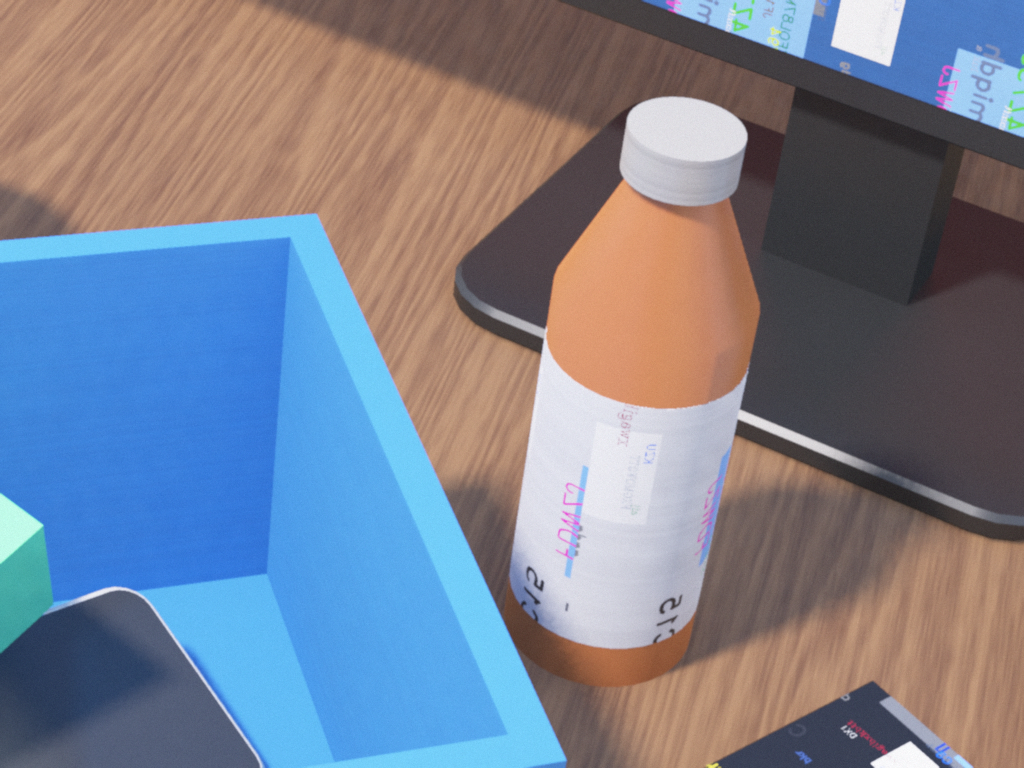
Question: What is the depth value of the bottle at (636, 407) in mm? A rough figure will do.
Answer: 623mm

Question: How far is the surface at (445, 684) away from the bottle at (636, 407) in mm? A rough figure will do.
Answer: 115mm

Question: what depth is the surface at (445, 684) at
[mm] A rough figure will do.
Answer: 537mm

Question: How far is the surface at (109, 347) from where the picture was taken in mm? A rough figure will do.
Answer: 633mm

Question: Between the surface at (903, 99) and the surface at (106, 238), which is nearer the lens?
Answer: the surface at (106, 238)

